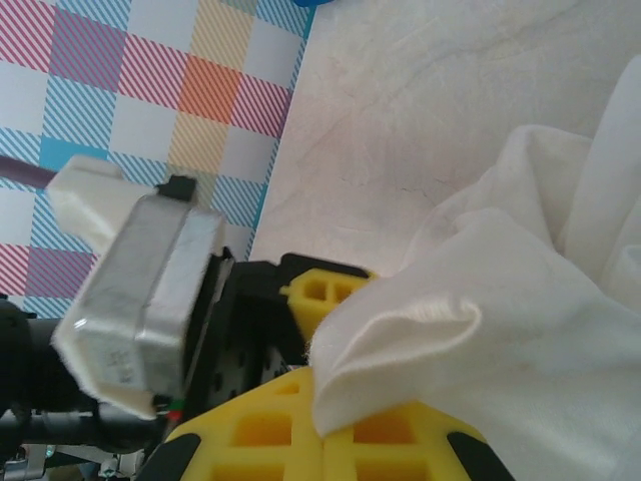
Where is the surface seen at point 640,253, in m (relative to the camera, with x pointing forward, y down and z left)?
(0.154, 0.004, -0.129)

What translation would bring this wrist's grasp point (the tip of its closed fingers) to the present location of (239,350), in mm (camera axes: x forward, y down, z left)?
(59, 7, 31)

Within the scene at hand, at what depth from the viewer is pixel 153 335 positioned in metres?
0.093

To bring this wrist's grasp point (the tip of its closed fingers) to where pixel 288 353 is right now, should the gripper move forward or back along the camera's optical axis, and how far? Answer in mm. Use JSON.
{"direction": "forward", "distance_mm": 93}

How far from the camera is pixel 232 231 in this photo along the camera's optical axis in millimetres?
735

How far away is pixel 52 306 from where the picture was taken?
0.626 metres

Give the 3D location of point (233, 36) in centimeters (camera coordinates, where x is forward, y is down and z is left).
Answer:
(62.2, -32.6, 13.0)

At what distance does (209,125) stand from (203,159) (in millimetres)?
57

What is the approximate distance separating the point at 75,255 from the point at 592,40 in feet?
2.232

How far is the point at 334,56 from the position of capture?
523 millimetres

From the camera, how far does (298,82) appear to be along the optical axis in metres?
0.616

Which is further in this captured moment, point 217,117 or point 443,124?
point 217,117

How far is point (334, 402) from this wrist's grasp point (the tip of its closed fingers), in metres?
0.030

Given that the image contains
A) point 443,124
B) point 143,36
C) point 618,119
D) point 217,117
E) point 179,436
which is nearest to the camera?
point 179,436

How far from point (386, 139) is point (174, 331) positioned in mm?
344

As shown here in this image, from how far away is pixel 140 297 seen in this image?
0.305 ft

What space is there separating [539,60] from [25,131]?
632 millimetres

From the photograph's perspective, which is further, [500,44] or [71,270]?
[71,270]

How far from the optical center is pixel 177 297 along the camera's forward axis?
0.095 m

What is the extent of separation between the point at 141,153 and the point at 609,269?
24.75 inches

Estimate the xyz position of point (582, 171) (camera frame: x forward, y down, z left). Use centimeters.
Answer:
(18.2, -3.3, -12.4)

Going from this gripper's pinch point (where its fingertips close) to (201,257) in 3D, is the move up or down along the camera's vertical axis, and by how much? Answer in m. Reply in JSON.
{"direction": "up", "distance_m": 0.031}

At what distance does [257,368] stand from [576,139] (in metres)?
0.182

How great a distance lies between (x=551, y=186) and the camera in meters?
0.188

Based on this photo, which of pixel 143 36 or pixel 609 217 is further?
pixel 143 36

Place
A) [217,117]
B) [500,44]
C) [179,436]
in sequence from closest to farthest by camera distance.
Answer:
1. [179,436]
2. [500,44]
3. [217,117]

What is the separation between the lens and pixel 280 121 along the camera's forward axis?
701 millimetres
